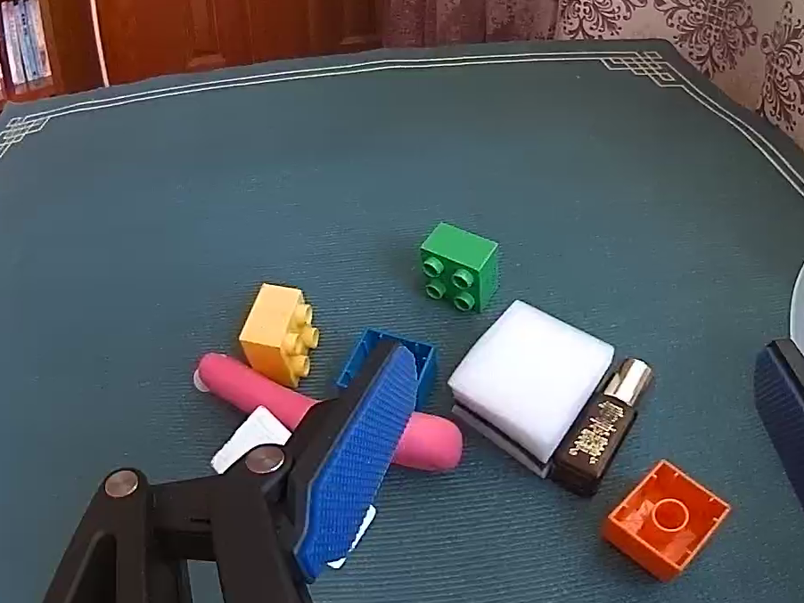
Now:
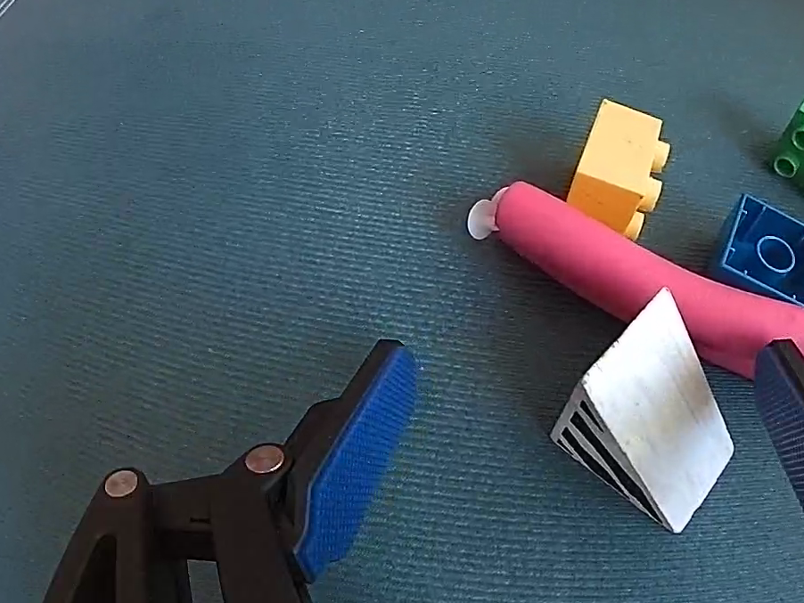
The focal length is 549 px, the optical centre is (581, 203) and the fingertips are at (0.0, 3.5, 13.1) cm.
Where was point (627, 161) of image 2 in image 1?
[272, 325]
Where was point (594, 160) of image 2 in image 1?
[249, 329]
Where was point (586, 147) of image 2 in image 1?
[248, 321]
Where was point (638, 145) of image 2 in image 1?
[280, 312]
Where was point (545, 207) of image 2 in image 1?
[219, 367]
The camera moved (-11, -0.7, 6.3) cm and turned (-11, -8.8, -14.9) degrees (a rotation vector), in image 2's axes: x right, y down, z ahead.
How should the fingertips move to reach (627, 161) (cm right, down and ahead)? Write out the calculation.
Same point in image 1: (272, 325)
Lens distortion: too large to triangulate
Estimated depth: about 14.8 cm
Right of the camera = (x - centre x) * depth / focal length = (627 - 581) * 14.8 / 549 = 1.2 cm
Down from the camera = (y - centre y) * depth / focal length = (161 - 203) * 14.8 / 549 = -1.1 cm
Offset = (right, down, depth) - fingertips = (1.2, -1.1, 14.8) - (0.0, 3.5, 13.1) = (1.2, -4.6, 1.7) cm
Is that point where the fingertips would close? no
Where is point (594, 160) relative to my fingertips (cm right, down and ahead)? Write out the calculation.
Same point in image 1: (249, 329)
Lens distortion: too large to triangulate
Estimated depth: about 14.6 cm
Right of the camera = (x - centre x) * depth / focal length = (594 - 581) * 14.6 / 549 = 0.3 cm
Down from the camera = (y - centre y) * depth / focal length = (160 - 203) * 14.6 / 549 = -1.1 cm
Offset = (right, down, depth) - fingertips = (0.3, -1.1, 14.6) - (0.0, 3.5, 13.1) = (0.3, -4.6, 1.5) cm
Is that point where the fingertips would close? no
